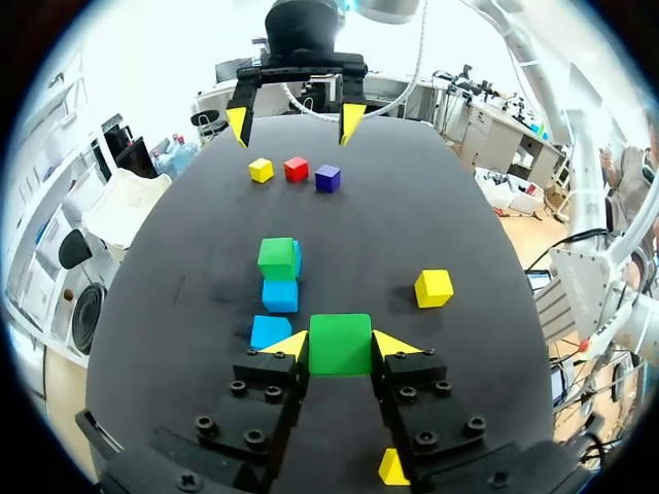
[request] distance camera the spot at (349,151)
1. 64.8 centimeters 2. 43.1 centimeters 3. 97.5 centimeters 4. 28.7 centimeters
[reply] 2.
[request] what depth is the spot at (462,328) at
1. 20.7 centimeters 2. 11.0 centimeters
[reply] 1.
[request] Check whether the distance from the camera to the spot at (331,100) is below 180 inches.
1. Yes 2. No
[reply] 1.
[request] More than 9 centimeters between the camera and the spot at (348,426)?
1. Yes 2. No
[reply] 1.
